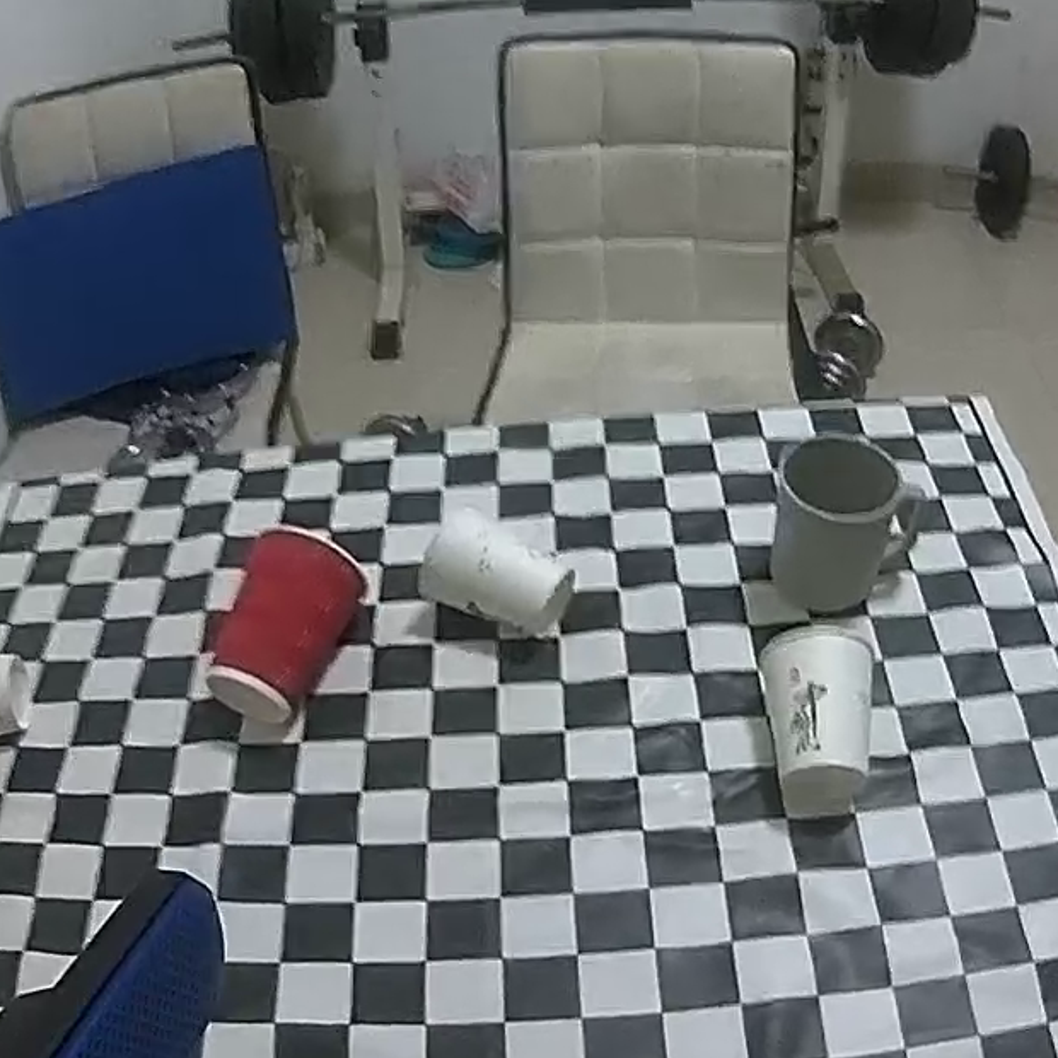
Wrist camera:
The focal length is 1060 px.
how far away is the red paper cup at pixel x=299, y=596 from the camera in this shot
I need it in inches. 25.8 in
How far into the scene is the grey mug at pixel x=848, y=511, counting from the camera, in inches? 29.2 in
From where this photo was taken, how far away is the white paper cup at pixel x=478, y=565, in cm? 69.5 cm
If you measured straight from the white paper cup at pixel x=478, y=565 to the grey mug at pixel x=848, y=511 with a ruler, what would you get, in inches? 10.3 in
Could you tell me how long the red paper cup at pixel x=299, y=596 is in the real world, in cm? 12.8 cm
